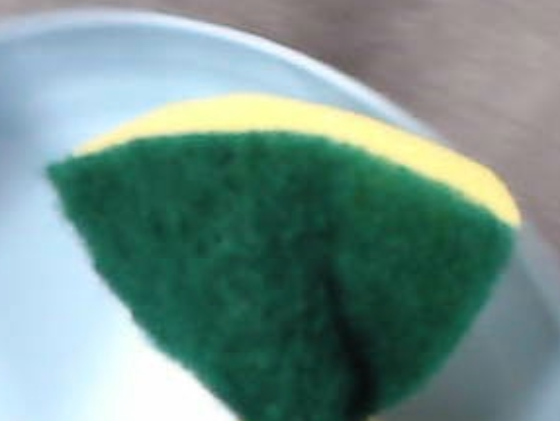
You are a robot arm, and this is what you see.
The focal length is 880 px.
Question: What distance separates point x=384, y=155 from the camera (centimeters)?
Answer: 11.9 centimeters or so.

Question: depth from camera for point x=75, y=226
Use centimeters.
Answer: Roughly 10.7 centimeters from the viewpoint.

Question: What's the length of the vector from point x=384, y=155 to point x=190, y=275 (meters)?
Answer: ~0.033 meters

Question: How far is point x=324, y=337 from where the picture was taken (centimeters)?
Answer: Somewhere near 10.8 centimeters.

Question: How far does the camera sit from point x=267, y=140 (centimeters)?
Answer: 10.3 centimeters or so.

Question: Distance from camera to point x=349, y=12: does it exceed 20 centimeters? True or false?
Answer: True

